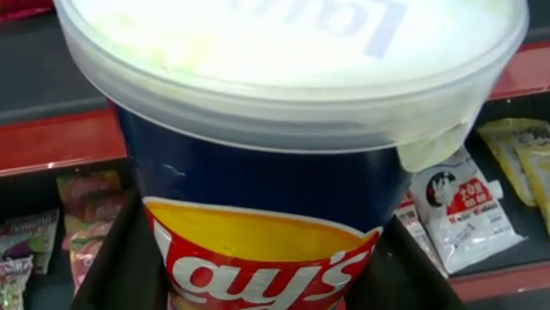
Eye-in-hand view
Depth to the surface at <90, 134>, please. [mm] A rough figure will do.
It's 333 millimeters away.
Can you see whether the surface at <11, 36> or the surface at <535, 301> is farther from the camera?
It's the surface at <535, 301>.
Tell me which of the surface at <492, 124> and the surface at <39, 7> is more distant from the lens.
Looks like the surface at <492, 124>.
Identify the one closer to the camera: the surface at <486, 115> or the surface at <61, 185>.
The nearer one is the surface at <61, 185>.
What is the distance between the surface at <535, 301> and the surface at <61, 185>, measured point to point (mm)? A rough figure will do.
roughly 1099 millimeters
How long would a straight line from the surface at <486, 115> to the surface at <492, 124> be (mm)? A rough figure will do.
The distance is about 29 millimeters.
